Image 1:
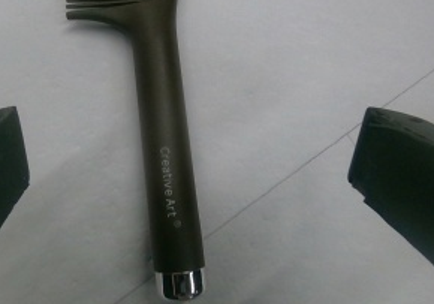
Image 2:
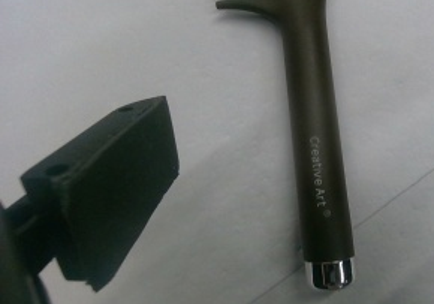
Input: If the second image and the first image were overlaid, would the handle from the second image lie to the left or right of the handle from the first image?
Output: right
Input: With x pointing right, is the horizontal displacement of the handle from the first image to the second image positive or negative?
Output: positive
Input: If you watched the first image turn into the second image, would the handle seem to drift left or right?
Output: right
